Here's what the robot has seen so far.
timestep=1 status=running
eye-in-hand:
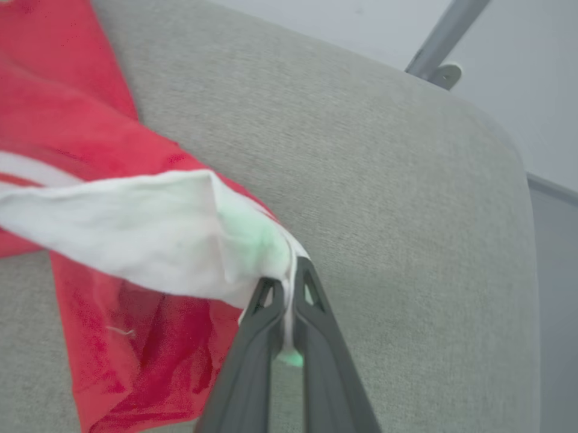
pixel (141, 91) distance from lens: 242mm.
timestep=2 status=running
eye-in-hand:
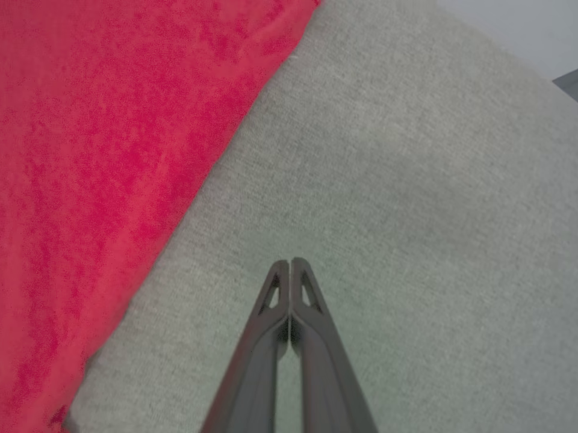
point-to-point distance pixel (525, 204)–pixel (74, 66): 273mm.
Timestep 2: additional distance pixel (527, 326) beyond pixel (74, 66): 55mm.
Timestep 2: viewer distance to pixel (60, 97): 140mm.
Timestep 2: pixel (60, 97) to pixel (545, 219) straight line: 291mm.
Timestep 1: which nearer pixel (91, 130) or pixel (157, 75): Pixel (91, 130).
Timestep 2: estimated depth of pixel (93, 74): 141mm.
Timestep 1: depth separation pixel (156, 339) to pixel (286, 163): 81mm.
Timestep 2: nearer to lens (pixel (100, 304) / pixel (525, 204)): Pixel (100, 304).
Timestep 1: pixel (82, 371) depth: 151mm.
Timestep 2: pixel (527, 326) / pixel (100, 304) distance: 260mm.
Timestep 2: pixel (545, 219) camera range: 191mm.
